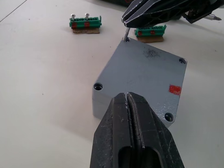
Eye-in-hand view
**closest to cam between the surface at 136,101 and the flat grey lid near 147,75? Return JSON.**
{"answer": "surface at 136,101"}

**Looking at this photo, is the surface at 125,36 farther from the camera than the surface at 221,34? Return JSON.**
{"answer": false}

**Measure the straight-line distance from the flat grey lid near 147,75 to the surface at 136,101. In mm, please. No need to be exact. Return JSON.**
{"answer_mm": 73}

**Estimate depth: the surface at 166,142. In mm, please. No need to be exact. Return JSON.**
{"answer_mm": 61}

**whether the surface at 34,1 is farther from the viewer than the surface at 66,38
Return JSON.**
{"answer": true}

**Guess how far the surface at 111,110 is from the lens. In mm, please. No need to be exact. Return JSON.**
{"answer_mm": 76}

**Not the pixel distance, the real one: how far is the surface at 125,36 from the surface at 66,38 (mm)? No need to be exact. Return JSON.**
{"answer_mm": 110}

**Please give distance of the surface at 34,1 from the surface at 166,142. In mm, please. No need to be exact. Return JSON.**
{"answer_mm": 320}

